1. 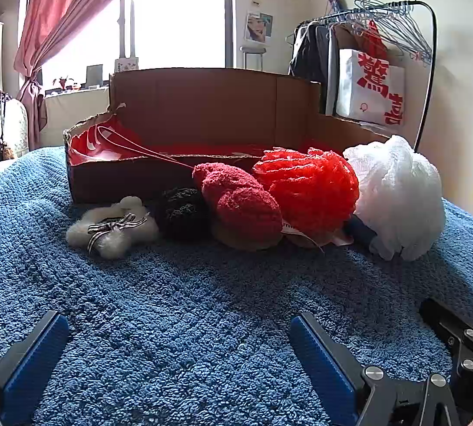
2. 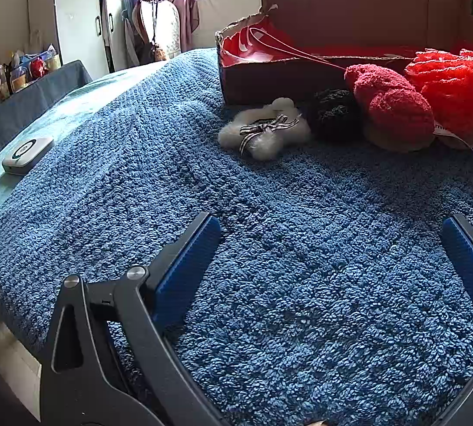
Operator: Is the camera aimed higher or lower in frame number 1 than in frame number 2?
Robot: higher
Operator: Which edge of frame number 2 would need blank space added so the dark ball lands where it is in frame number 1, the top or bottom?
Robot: top
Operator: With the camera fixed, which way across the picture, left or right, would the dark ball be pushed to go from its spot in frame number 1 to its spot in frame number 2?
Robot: right
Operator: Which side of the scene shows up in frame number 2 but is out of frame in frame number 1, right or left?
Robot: left
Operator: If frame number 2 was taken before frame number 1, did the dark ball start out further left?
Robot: no
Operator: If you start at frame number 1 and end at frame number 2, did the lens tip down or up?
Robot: down
